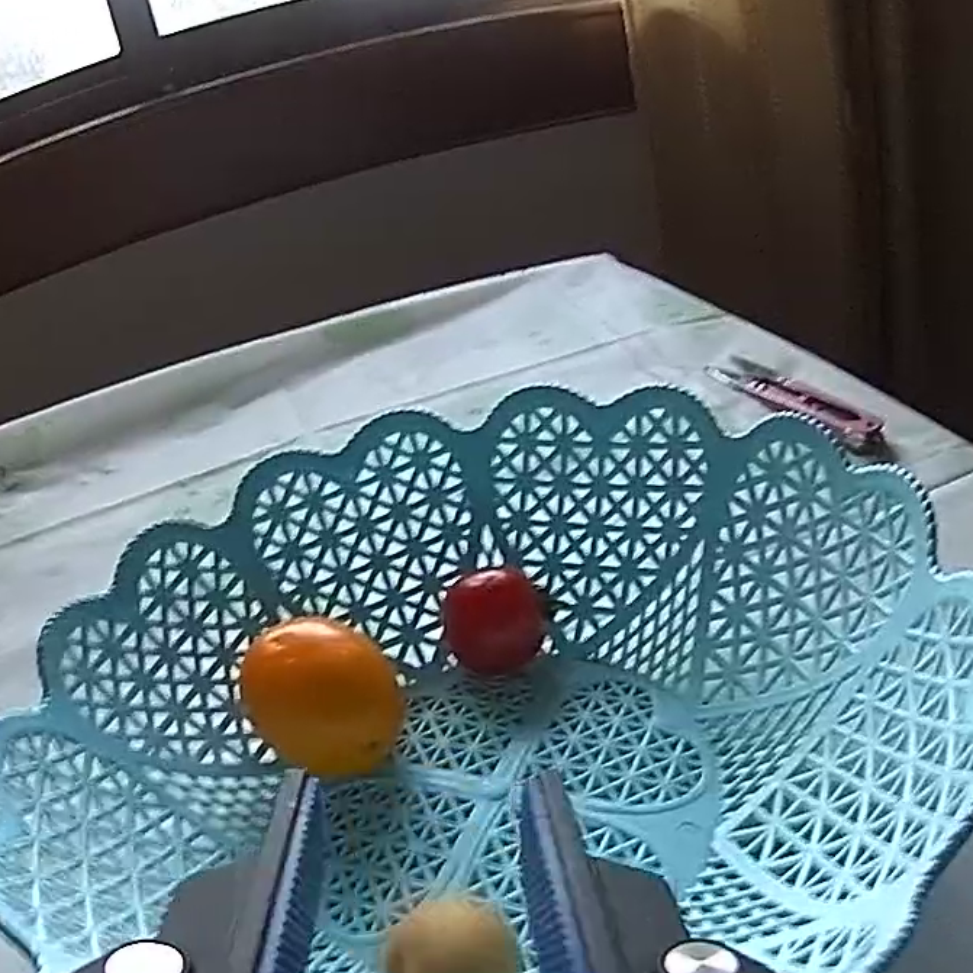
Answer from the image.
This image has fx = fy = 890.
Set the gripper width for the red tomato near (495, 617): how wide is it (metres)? approx. 0.028 m
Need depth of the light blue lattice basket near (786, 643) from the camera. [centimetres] approx. 20.3 cm
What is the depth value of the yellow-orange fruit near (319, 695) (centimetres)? approx. 21.2 cm
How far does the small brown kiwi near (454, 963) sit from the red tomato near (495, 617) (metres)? approx. 0.108 m
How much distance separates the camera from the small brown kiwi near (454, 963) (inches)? approx. 5.6 in
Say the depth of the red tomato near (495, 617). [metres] approx. 0.233 m
